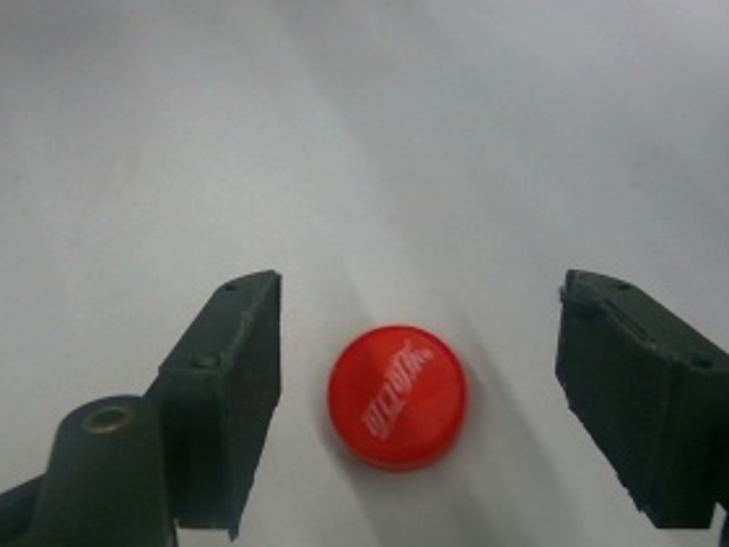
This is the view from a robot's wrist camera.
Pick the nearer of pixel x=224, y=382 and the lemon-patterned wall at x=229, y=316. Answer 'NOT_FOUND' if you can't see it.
NOT_FOUND

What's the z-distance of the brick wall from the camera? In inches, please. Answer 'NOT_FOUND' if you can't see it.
NOT_FOUND

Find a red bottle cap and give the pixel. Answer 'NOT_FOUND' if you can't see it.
x=398, y=395

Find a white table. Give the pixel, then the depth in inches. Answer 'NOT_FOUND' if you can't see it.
x=81, y=164, 6.2 inches

